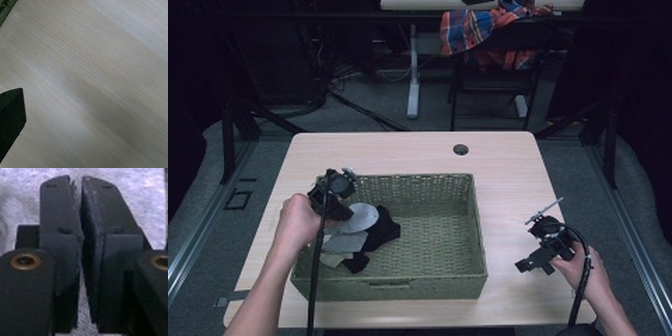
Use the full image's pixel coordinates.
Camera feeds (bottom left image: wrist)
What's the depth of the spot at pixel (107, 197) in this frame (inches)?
4.0
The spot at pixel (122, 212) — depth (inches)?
3.7
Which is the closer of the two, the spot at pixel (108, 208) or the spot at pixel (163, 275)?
spot at pixel (163, 275)
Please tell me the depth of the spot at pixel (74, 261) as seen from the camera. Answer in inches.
3.4
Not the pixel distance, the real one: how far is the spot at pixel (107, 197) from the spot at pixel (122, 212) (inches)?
0.4
